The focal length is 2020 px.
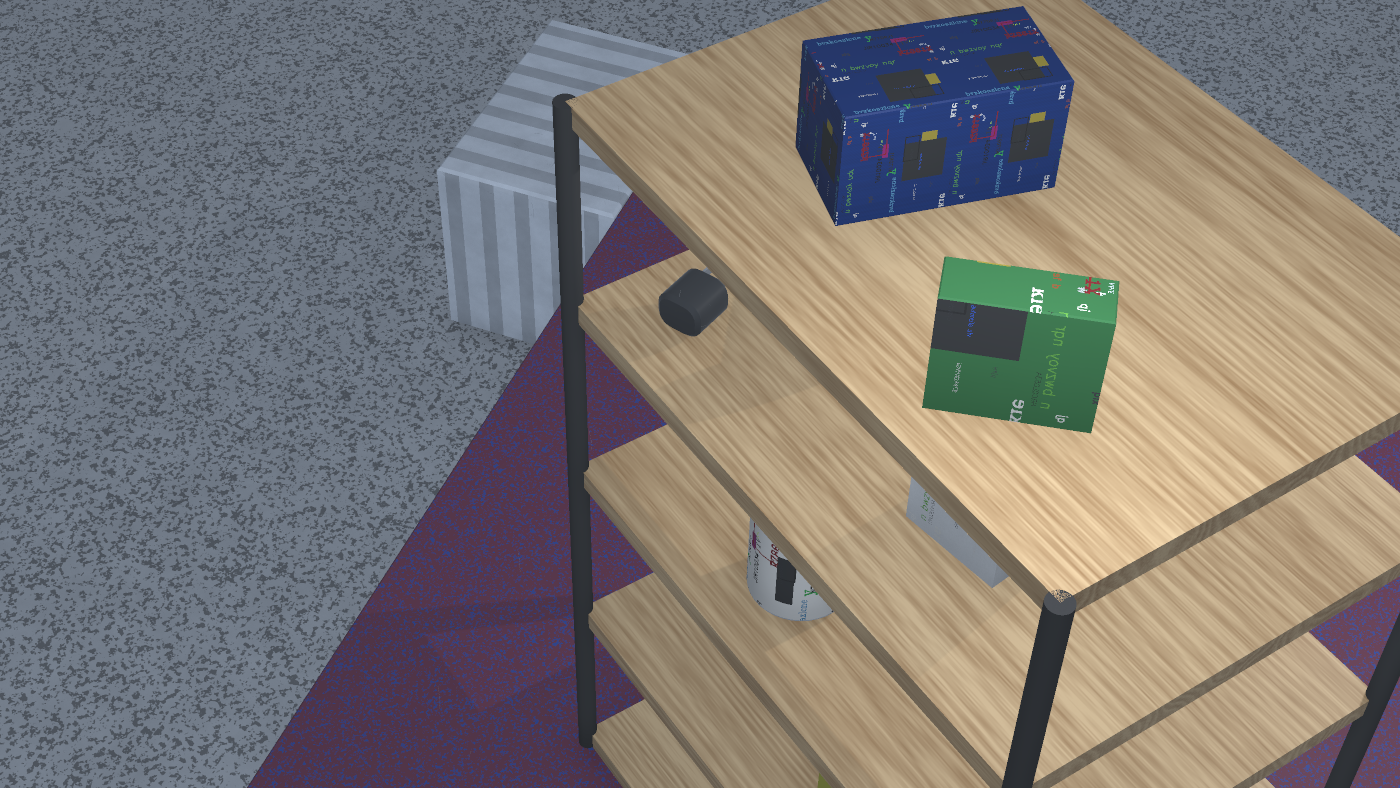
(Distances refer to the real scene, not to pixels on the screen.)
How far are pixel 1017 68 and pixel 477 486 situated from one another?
2.747 feet

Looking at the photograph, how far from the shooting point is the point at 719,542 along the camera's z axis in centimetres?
129.9

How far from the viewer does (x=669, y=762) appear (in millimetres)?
1539

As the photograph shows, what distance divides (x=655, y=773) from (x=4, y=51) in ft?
7.527

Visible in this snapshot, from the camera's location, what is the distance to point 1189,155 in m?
1.103

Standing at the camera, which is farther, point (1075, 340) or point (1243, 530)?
point (1243, 530)

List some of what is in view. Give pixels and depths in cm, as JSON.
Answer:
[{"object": "box", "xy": [931, 114], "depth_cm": 101.9}]

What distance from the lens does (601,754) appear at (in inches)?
61.19

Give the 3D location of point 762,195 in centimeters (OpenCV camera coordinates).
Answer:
(3.3, -10.5, 107.3)

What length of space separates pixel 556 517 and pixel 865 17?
2.198ft

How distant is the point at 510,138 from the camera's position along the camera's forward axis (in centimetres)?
275.5

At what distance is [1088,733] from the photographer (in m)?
1.018

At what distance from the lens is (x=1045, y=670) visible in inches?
35.74

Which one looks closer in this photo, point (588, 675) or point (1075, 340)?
point (1075, 340)

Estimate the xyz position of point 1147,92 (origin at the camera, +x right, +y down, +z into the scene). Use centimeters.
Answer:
(25.3, -17.1, 114.2)

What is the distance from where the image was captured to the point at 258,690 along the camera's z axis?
2.455 m

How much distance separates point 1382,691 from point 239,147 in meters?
2.344

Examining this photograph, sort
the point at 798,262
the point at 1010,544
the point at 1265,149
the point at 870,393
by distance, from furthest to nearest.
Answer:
the point at 1265,149, the point at 798,262, the point at 870,393, the point at 1010,544
